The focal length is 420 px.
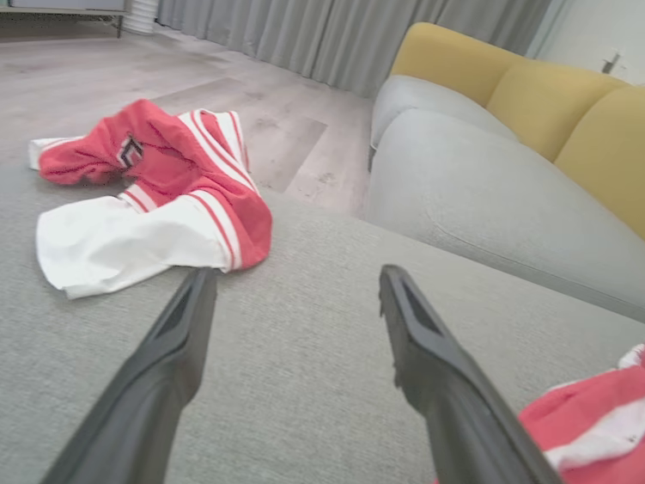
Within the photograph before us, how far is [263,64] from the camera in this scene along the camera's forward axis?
133.01 inches

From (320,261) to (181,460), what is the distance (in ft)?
0.640

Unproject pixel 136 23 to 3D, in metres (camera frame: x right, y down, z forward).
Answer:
(-1.288, -1.522, 2.823)

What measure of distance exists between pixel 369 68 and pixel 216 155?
11.575 feet

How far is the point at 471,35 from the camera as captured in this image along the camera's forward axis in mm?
3342

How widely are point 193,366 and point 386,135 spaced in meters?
1.524

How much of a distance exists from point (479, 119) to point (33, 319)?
1.853m

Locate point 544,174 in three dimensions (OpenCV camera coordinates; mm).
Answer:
(573, -174, 1117)

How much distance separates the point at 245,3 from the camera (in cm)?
342.3

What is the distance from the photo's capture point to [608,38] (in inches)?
85.70

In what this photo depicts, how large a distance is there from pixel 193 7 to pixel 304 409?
4.013 meters

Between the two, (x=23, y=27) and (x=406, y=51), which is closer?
(x=23, y=27)

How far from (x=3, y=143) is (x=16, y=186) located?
3.238ft

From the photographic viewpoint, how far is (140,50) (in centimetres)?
248.4

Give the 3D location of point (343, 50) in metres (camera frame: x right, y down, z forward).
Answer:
(0.169, -1.586, 3.489)

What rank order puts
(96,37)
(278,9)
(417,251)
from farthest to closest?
(278,9) > (96,37) > (417,251)

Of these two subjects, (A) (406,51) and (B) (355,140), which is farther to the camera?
(A) (406,51)

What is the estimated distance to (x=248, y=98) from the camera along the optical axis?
230.1 centimetres

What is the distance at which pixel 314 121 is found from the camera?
7.648 feet

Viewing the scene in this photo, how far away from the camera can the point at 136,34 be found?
9.297 ft

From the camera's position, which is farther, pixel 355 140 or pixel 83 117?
pixel 355 140

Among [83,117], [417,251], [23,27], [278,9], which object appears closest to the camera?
[417,251]

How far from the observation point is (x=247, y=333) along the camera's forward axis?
25.1cm
